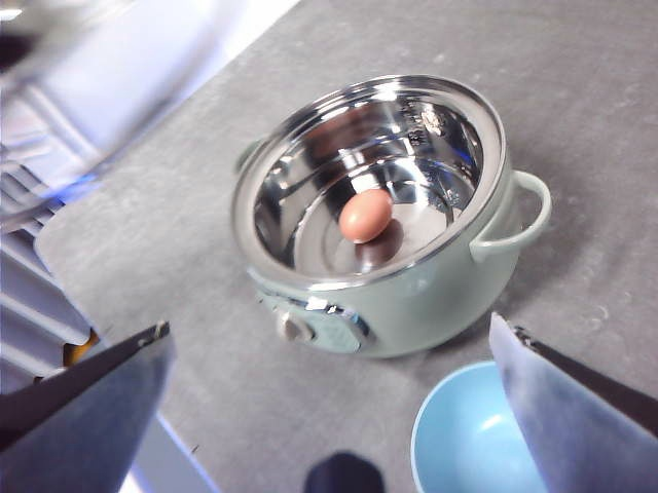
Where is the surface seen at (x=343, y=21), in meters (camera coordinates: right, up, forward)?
(0.012, 0.404, 0.839)

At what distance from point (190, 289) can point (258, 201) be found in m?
0.199

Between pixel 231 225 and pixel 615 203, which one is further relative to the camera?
pixel 615 203

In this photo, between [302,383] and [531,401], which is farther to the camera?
[302,383]

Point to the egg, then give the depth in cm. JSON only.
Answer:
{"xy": [365, 216], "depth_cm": 41.5}

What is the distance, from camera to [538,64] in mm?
579

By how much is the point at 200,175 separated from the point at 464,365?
0.488 metres

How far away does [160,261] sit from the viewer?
61.5cm

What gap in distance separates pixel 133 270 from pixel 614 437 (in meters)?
0.628

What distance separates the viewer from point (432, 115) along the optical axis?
1.326ft

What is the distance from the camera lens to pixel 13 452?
7.0 cm

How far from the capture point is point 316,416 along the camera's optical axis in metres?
0.412

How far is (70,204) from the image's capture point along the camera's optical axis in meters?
0.786

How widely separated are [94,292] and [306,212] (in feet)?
1.142

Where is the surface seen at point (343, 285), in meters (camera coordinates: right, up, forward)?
(0.005, -0.028, 0.318)

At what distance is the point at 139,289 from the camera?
0.597 metres

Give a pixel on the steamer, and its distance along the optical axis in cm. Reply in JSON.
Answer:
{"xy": [411, 298], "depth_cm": 32.7}

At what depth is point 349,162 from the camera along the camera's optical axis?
468 mm

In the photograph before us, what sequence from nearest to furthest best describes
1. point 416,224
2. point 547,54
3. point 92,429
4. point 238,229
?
point 92,429 → point 238,229 → point 416,224 → point 547,54
